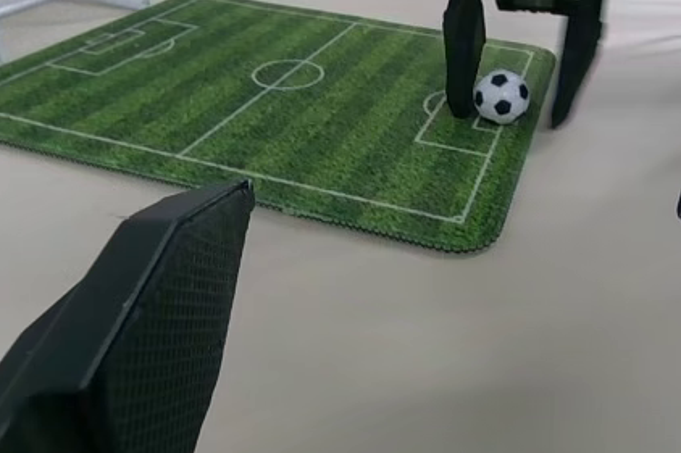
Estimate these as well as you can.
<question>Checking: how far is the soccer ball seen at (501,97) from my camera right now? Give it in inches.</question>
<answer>10.5 in</answer>
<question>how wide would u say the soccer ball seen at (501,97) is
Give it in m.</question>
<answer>0.024 m</answer>
